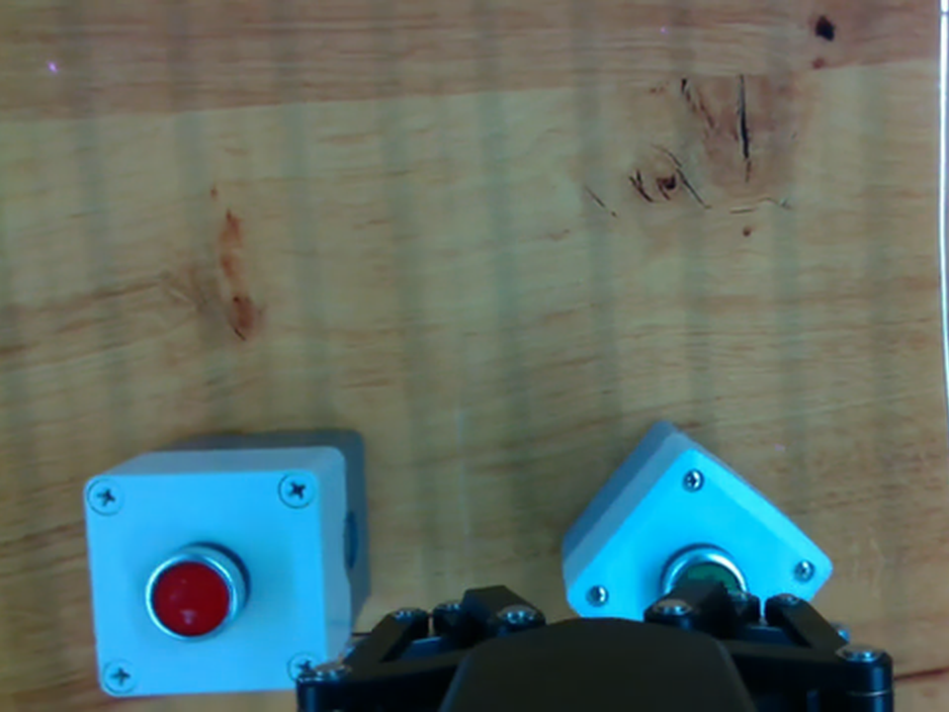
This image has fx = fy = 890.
Input: teleop here, will the small red button near [190, 600] fit between the pads at 2 in open? Yes or no?
Output: Yes.
